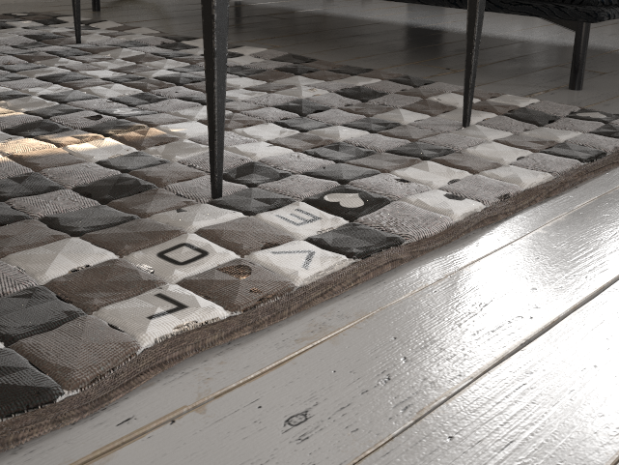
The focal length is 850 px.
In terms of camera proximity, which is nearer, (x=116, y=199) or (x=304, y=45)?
(x=116, y=199)

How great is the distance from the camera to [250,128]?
5.60 ft

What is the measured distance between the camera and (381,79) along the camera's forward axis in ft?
7.24

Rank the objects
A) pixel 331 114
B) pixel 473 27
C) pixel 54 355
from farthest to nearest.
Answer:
pixel 331 114, pixel 473 27, pixel 54 355

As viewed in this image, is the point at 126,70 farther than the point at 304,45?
No

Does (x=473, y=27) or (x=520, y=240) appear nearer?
(x=520, y=240)

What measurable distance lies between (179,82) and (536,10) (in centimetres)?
94

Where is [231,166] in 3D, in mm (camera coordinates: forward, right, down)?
(1445, -133, -112)

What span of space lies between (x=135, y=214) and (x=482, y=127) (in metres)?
0.84

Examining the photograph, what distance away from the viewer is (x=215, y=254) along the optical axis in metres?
1.06

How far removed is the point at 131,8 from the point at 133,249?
2.83 m

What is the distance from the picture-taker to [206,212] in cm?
120

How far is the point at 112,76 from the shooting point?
7.09 ft

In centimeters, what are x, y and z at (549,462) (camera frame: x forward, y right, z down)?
(74, 20, 19)

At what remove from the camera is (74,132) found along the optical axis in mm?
1616

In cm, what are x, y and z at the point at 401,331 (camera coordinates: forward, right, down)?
(95, 10, 11)

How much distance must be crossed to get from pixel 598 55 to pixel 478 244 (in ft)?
5.94

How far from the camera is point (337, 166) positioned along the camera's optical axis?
4.75 feet

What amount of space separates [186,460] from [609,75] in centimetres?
205

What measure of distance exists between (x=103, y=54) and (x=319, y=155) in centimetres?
117

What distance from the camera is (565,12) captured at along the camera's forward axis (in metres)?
2.15

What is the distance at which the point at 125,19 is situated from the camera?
3.31m

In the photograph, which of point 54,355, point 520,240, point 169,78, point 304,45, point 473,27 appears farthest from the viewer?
point 304,45
